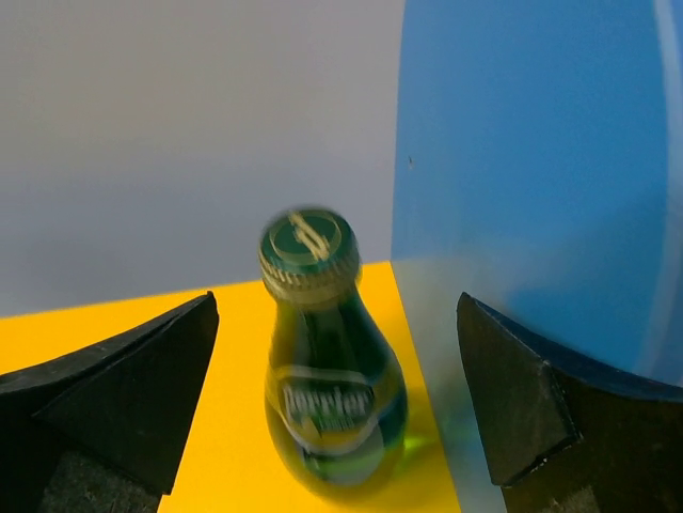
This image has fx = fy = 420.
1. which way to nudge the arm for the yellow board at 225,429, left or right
My answer: left.
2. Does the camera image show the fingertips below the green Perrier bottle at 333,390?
No.
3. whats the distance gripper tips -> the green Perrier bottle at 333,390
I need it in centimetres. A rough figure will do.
I'd put it at 3 cm.
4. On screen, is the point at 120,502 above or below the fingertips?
In the image, the point at 120,502 is below the fingertips.
